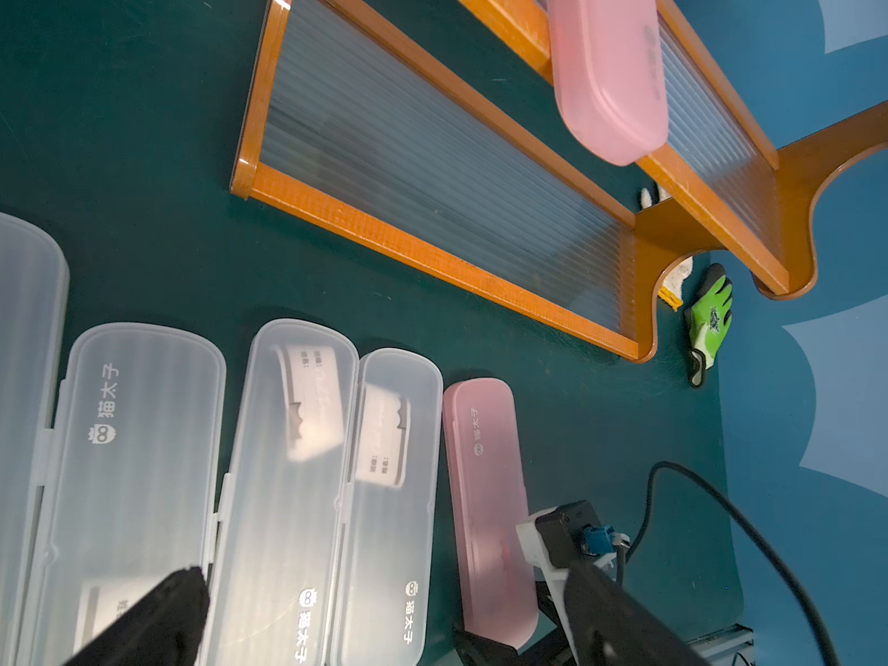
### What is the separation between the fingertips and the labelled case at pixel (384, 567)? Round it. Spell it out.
nineteen centimetres

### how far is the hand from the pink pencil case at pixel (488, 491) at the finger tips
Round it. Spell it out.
twenty-five centimetres

